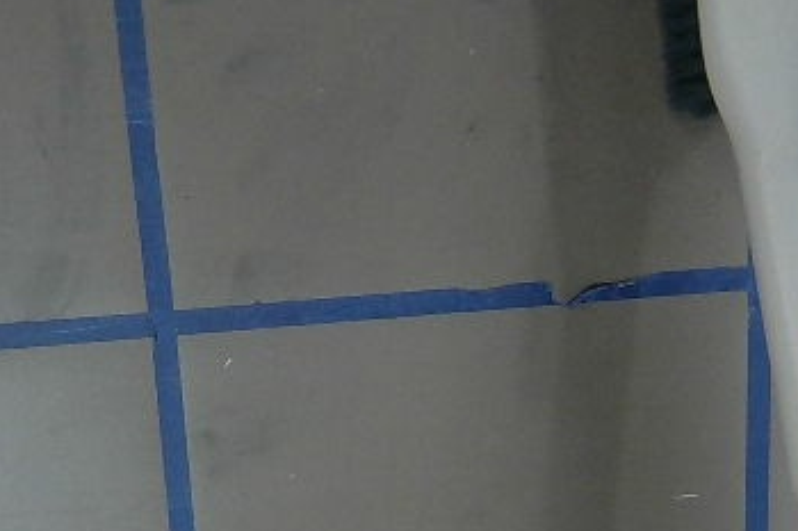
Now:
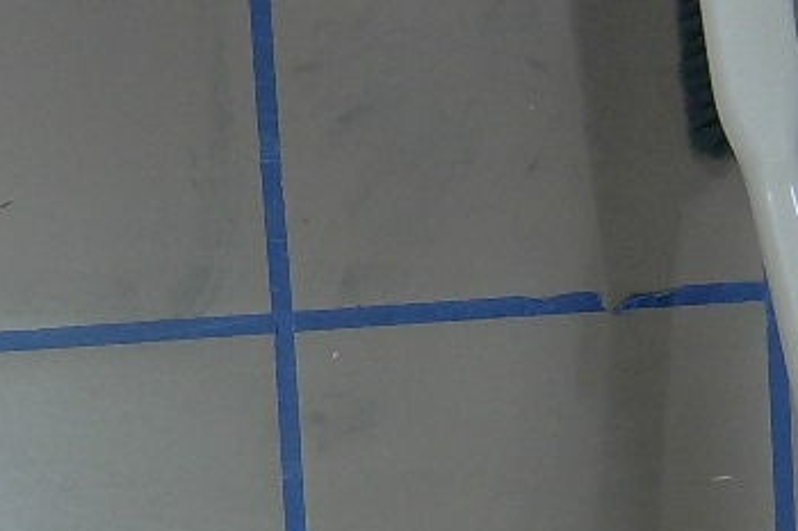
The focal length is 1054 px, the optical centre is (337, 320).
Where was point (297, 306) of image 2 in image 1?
[180, 303]
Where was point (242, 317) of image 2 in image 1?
[111, 318]
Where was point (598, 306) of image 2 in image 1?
[548, 299]
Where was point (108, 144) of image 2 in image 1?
out of view
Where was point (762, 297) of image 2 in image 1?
[745, 286]
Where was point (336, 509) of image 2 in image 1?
out of view
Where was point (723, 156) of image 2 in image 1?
[708, 118]
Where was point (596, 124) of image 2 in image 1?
[552, 73]
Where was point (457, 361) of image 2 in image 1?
[377, 367]
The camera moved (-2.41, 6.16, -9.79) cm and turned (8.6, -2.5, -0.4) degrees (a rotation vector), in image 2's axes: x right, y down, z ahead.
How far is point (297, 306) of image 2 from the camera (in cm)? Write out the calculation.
Match in image 1: (180, 303)
Lens distortion: small
With the camera's turn undone = (180, 303) rotated by (-8.6, 2.5, 0.4) degrees = (225, 461)
Shift in y = 461 - 306 = 155 px
Pixels from centre = 461 - 320 = 141 px
Depth = (focal length * move down - pixels from centre * move ahead) / shift = (1054 * 6.16 - 141 * (-9.79)) / 155 = (6492.64 - (-1380.39)) / 155 = 7873.03 / 155 = 50.8 cm
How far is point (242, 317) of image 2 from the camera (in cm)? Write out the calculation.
Match in image 1: (111, 318)
Lens distortion: small
With the camera's turn undone = (111, 318) rotated by (-8.6, 2.5, 0.4) degrees = (156, 475)
Shift in y = 475 - 317 = 158 px
Pixels from centre = 475 - 320 = 155 px
Depth = (focal length * move down - pixels from centre * move ahead) / shift = (1054 * 6.16 - 155 * (-9.79)) / 158 = (6492.64 - (-1517.45)) / 158 = 8010.09 / 158 = 50.7 cm
